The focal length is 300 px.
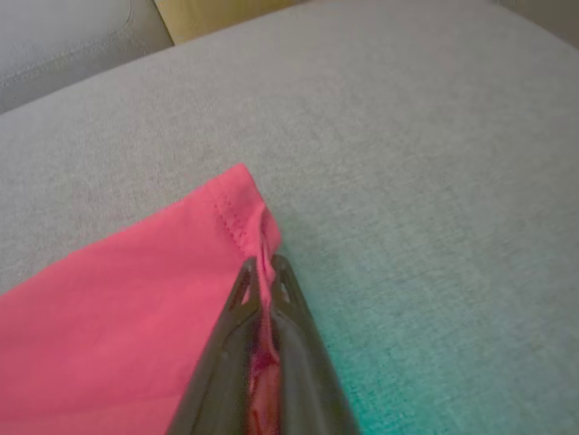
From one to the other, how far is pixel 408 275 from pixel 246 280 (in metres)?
0.075

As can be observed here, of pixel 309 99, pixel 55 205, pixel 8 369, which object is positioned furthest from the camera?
pixel 309 99

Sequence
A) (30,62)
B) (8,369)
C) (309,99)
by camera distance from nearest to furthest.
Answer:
(8,369) < (309,99) < (30,62)

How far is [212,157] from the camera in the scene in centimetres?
17.0

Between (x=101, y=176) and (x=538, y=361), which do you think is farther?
(x=101, y=176)

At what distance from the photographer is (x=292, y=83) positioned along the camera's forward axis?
20.6cm

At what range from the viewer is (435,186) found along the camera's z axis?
0.505ft

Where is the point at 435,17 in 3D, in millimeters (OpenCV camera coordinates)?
(115, -158, 254)

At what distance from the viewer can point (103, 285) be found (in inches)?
4.83

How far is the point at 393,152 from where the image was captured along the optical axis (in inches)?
6.57

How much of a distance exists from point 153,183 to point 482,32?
258 millimetres

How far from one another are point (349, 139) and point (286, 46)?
4.53 inches

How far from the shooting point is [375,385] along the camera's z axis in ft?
0.355

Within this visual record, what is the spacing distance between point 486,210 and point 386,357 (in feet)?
0.279

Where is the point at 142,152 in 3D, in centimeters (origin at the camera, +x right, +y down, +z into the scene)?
(-8.9, -4.0, 17.6)

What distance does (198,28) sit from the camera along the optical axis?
36.9cm

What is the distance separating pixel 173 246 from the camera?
121 mm

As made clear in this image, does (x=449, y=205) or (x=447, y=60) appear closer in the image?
(x=449, y=205)

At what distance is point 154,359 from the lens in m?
0.105

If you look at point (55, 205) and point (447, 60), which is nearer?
point (55, 205)

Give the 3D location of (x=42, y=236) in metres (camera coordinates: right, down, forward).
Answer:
(-0.132, 0.010, 0.145)

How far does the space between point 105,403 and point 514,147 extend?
0.228m
